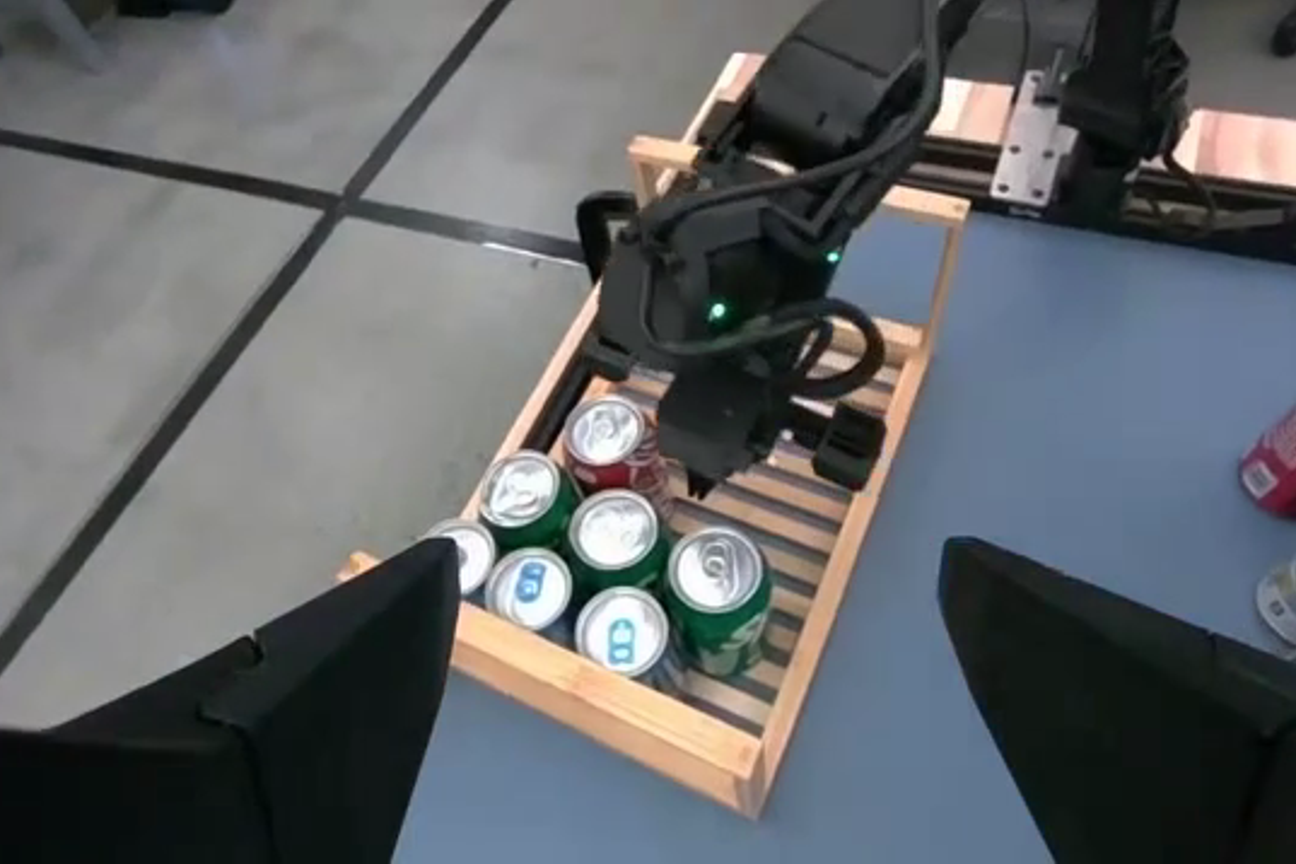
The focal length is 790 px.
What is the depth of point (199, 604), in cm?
156.5
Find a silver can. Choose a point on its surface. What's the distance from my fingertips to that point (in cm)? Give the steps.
Where the fingertips would meet: pixel (699, 574), depth ≈ 11.0 cm
Silver can: pixel (623, 635), depth ≈ 43.1 cm
Forward = object depth - fingertip depth = 43.1 - 11.0 = 32.1 cm
Right of the fingertips ≈ -1.2 cm
Down from the fingertips ≈ 9.0 cm
Straight-line distance = √(forward² + right² + down²) = √(32.1² + (-1.2)² + 9.0²) = 33.4 cm
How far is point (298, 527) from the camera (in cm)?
162.7
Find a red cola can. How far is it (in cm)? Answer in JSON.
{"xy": [611, 433], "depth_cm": 51.7}
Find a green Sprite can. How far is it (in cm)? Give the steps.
Location: (527, 488)
Edge pixels: (478, 505), (579, 495)
Size in pixels = √((579 - 478)² + (505 - 495)²) = 101 px
Physical size ≈ 6.4 cm
Depth = focal length · physical size / size in pixels = 790 · 6.4 / 101 = 50.1 cm
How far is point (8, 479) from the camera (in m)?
1.836
